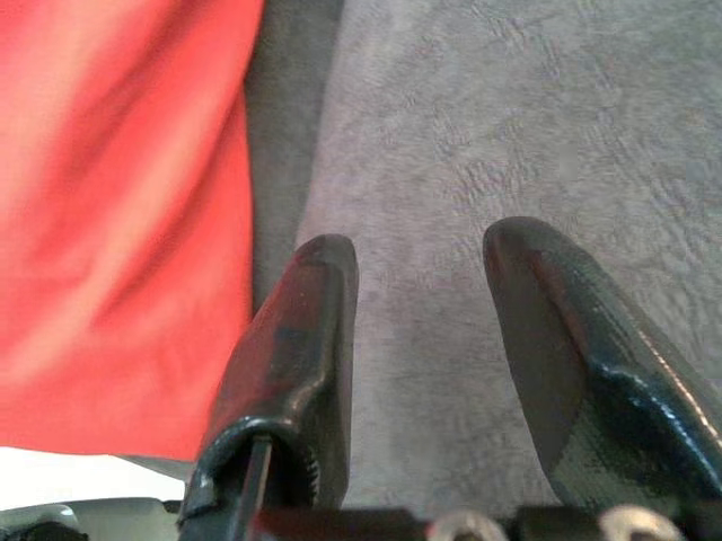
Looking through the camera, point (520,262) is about 7.9 cm away.
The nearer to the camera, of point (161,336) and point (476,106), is point (476,106).
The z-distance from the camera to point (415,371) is 14.6 cm.
